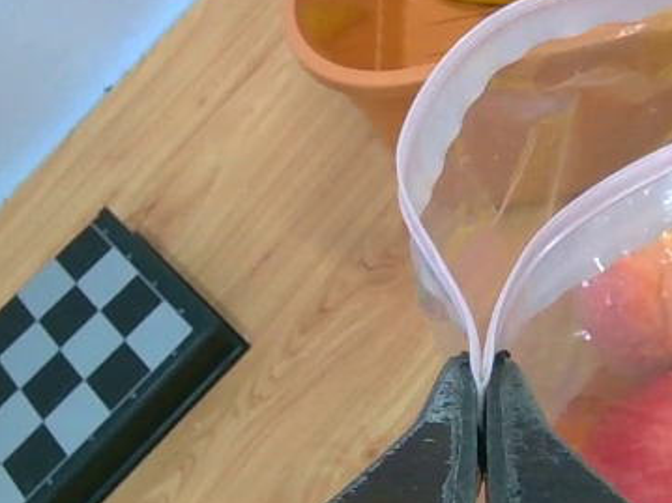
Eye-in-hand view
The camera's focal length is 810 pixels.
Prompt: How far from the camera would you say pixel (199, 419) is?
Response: roughly 551 mm

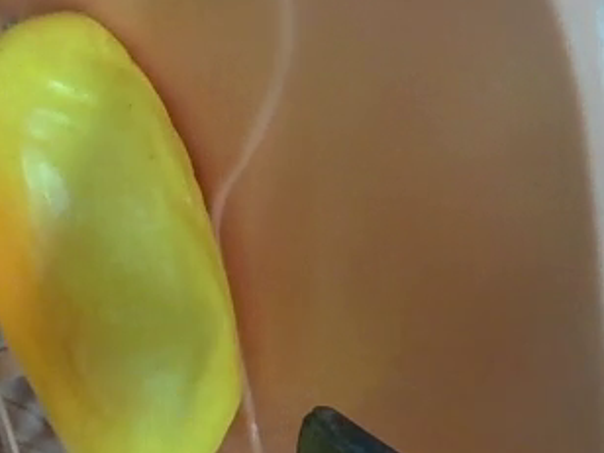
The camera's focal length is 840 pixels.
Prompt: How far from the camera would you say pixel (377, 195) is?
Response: roughly 159 mm

